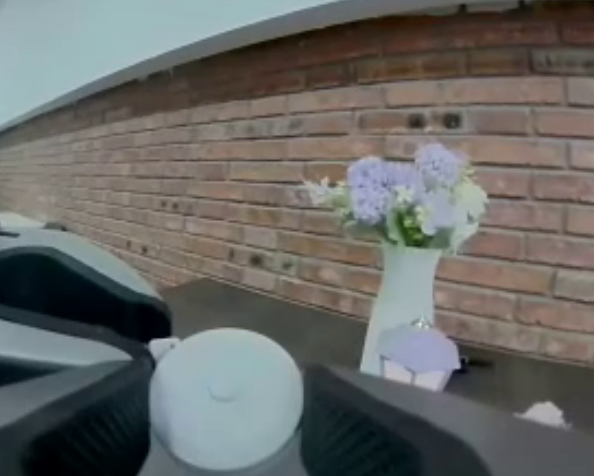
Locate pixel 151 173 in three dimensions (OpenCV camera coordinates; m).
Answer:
(-0.510, -0.226, 1.069)

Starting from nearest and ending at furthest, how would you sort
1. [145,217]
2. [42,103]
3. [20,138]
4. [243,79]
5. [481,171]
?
[481,171], [243,79], [145,217], [42,103], [20,138]

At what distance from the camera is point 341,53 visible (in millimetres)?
704

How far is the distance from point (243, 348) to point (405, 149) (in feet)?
2.156

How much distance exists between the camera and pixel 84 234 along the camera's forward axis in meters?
1.377

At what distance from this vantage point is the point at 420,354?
28.1 centimetres

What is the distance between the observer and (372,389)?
8.8 cm

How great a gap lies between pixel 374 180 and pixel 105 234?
4.229ft

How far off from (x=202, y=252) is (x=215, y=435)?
929mm

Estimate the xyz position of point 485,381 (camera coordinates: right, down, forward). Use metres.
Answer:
(0.321, 0.239, 0.521)

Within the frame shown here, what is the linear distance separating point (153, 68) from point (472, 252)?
3.379 feet

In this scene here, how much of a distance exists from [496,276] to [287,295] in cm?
48.0

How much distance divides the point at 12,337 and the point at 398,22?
0.809 meters

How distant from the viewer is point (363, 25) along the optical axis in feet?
2.193

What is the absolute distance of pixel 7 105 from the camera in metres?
1.610

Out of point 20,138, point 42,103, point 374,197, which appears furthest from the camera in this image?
point 20,138

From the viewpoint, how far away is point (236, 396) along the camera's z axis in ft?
0.327

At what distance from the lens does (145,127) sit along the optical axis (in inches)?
41.98

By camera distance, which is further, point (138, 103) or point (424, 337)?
point (138, 103)

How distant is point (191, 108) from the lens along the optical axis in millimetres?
945

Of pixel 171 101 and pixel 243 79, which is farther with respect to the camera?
pixel 171 101

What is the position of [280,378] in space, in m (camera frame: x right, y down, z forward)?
(-0.004, 0.046, 0.104)

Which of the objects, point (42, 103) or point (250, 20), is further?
point (42, 103)
